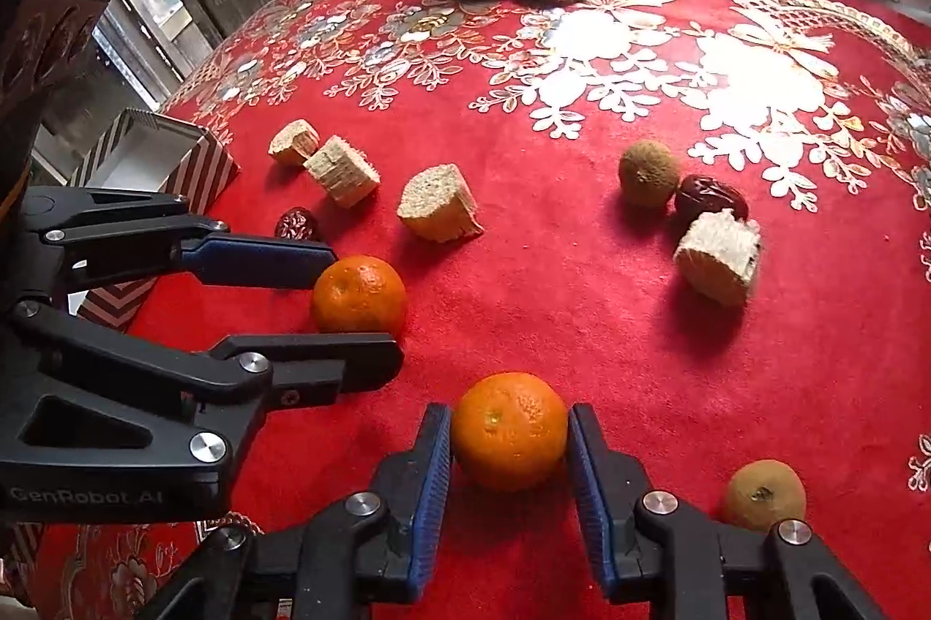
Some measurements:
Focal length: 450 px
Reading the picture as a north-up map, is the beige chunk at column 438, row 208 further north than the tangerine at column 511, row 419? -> Yes.
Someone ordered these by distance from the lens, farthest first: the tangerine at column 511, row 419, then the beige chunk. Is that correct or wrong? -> Wrong.
